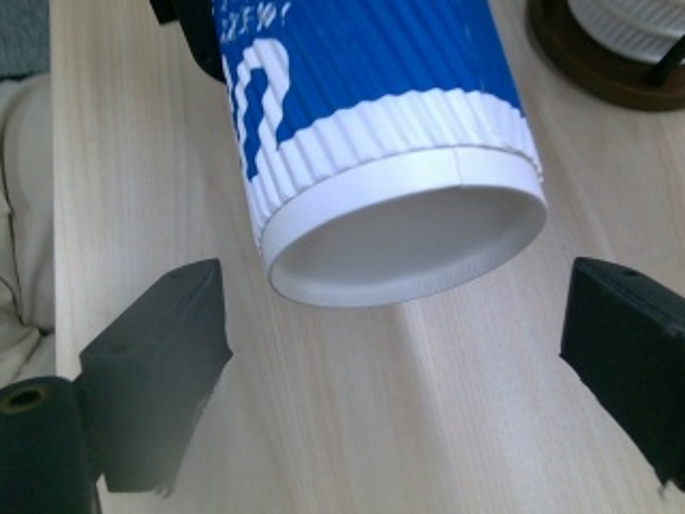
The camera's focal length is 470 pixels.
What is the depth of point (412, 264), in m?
0.106
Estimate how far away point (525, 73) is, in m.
0.215
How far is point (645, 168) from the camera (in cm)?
20.0
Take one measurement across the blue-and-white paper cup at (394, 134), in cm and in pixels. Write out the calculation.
Actual size ≈ 5.2 cm
Edges: (243, 162), (521, 112)
Size in pixels = √((521 - 243)² + (162 - 112)²) = 282 px
